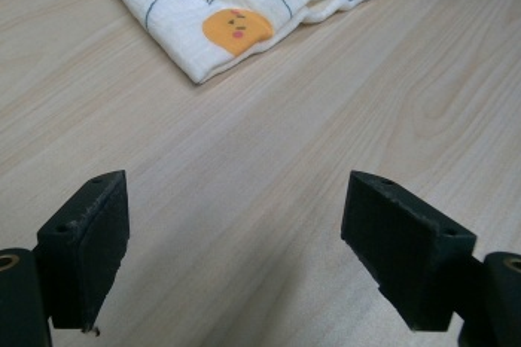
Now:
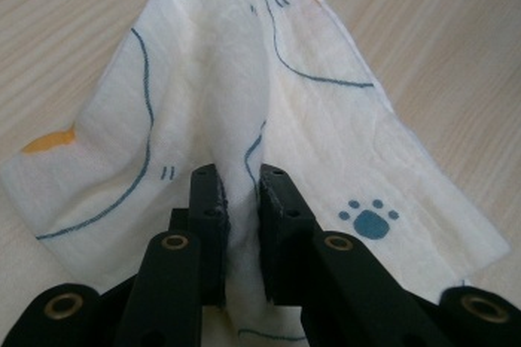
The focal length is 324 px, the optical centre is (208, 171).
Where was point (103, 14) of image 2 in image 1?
out of view
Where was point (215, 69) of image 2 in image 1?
out of view
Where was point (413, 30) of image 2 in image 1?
out of view
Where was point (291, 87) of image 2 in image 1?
out of view
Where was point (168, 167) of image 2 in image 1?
out of view
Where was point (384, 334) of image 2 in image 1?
on the gripper
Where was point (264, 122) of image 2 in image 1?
out of view
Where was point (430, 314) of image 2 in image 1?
on the gripper
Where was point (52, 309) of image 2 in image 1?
on the gripper
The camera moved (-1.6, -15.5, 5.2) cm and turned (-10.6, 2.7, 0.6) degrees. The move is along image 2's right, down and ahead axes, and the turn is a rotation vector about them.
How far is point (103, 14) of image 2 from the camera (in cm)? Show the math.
Same point in image 1: out of view, so can't triangulate
Depth by eye ≈ 13.8 cm
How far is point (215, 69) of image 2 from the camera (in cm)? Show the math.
Same point in image 1: out of view, so can't triangulate
Depth by eye ≈ 11.0 cm
